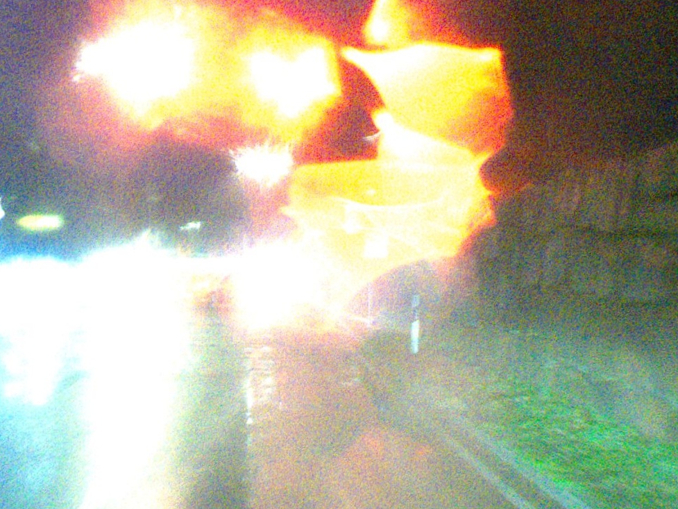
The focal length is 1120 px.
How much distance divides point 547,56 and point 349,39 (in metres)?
6.10

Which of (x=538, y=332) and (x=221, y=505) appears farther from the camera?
(x=538, y=332)

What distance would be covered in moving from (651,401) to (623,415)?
0.67m

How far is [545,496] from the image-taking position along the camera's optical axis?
8.30 m

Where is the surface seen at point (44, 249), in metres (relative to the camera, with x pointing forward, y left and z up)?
(37.45, 9.95, 0.16)

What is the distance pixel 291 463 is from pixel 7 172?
30.4m

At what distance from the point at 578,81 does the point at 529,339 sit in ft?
38.7

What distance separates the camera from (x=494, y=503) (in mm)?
7700

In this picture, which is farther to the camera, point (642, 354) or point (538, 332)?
point (538, 332)

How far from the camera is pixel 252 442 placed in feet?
33.1

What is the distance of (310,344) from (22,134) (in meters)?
14.2

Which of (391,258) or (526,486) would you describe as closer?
(526,486)

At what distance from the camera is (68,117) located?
37.5 metres

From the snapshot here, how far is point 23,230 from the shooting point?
3730 cm

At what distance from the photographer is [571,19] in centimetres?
1960

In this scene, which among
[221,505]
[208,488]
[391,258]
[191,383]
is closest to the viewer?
[221,505]

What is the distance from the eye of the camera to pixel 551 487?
8.35 m

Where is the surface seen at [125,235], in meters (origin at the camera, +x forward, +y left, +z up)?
(38.00, 7.26, 0.64)

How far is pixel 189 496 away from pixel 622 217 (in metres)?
5.31

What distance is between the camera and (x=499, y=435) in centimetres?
1048

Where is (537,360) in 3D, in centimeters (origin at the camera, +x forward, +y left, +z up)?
(1321, -232, -118)

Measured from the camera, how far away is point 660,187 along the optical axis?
9.79 m

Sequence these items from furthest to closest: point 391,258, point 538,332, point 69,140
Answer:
point 69,140 > point 391,258 > point 538,332
